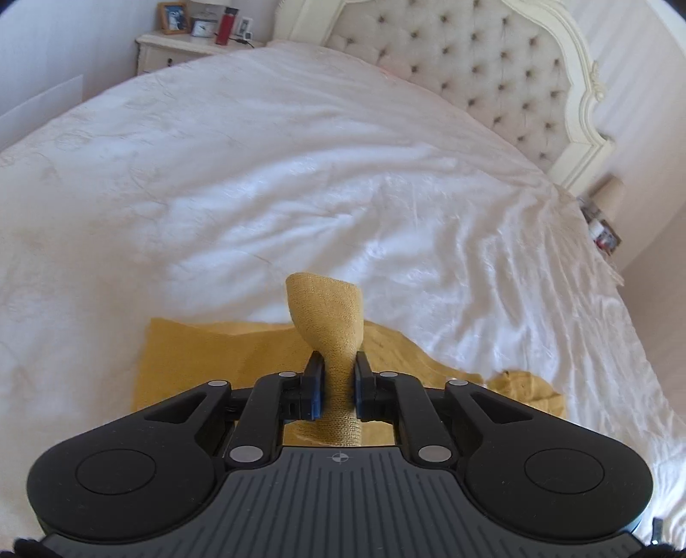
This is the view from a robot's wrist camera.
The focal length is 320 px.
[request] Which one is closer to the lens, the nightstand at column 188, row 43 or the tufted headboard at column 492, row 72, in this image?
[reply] nightstand
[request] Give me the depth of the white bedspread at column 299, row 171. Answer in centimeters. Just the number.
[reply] 46.7
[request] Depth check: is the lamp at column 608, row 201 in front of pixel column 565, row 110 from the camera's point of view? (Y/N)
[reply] N
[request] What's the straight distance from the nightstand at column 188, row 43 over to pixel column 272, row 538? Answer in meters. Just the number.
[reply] 1.505
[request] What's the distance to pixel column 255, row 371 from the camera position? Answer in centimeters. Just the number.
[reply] 26.0
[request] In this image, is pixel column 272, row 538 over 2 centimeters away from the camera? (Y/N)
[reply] Y
